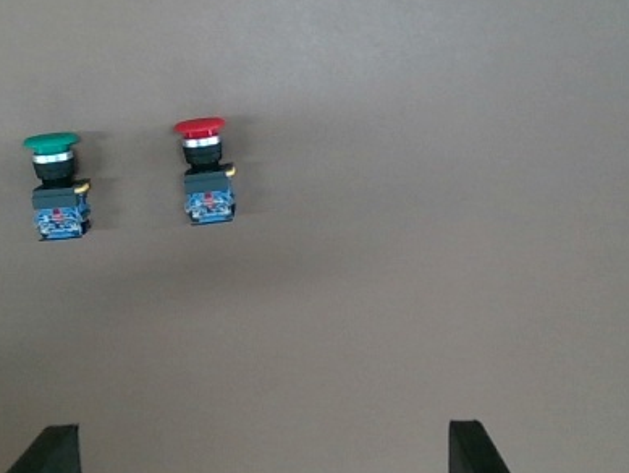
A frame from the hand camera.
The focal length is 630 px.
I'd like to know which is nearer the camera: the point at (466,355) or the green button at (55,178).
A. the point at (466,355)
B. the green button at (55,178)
B

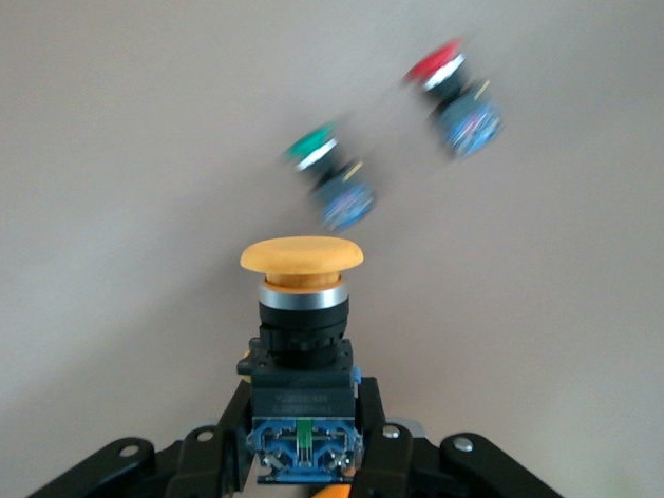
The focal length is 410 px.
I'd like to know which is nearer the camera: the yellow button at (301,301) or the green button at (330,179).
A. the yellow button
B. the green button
A

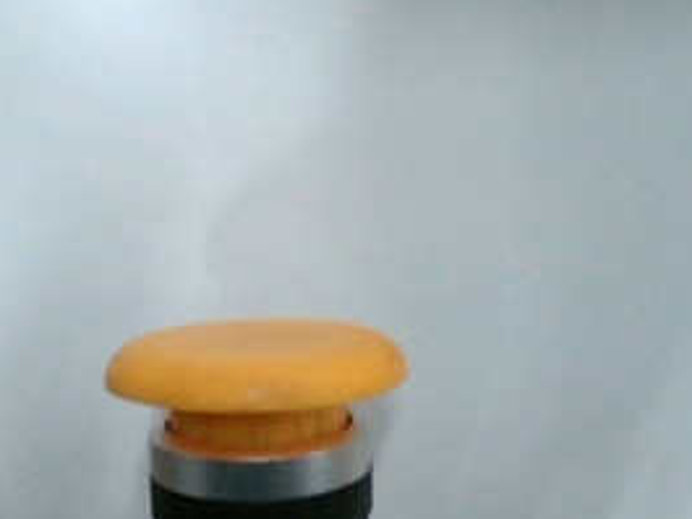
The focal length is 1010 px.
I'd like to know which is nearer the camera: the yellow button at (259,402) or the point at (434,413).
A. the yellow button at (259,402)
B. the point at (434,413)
A

